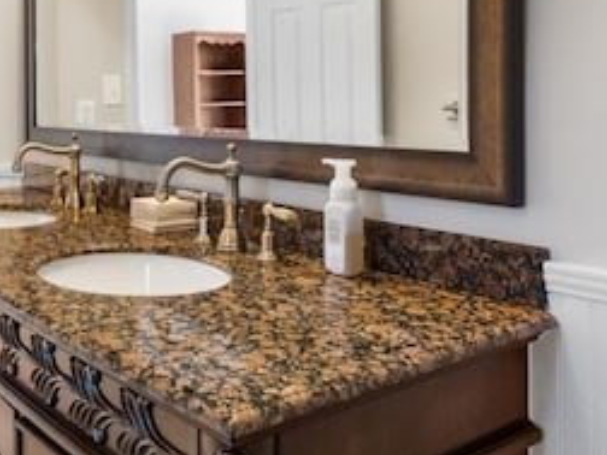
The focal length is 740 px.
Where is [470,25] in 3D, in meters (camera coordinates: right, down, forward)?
(0.23, -0.28, 1.05)

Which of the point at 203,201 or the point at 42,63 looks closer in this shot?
the point at 203,201

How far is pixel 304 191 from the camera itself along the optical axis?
1.35 metres

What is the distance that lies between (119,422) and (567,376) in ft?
1.89

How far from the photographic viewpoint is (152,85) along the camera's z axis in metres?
1.75

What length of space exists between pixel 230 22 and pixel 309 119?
0.31 metres

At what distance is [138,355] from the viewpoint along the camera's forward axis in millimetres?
795

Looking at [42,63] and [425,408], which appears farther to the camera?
[42,63]

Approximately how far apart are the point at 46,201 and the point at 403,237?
1.25 m

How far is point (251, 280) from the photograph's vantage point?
45.6 inches

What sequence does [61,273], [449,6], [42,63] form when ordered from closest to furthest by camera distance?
[449,6] < [61,273] < [42,63]

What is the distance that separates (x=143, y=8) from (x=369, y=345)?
1189mm

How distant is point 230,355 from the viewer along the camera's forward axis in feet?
2.66

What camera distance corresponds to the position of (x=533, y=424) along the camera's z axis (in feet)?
3.52

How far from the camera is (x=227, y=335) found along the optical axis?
34.6 inches

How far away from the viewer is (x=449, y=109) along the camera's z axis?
1105mm

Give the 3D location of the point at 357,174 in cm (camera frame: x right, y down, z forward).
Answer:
(8, -9, 123)

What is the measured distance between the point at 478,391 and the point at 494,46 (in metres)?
0.44

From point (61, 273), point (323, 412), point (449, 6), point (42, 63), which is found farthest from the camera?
point (42, 63)

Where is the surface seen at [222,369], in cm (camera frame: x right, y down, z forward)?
(-9, 14, 77)

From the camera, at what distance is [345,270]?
46.1 inches

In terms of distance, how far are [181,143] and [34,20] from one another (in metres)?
0.96

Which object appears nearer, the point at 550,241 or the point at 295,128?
the point at 550,241
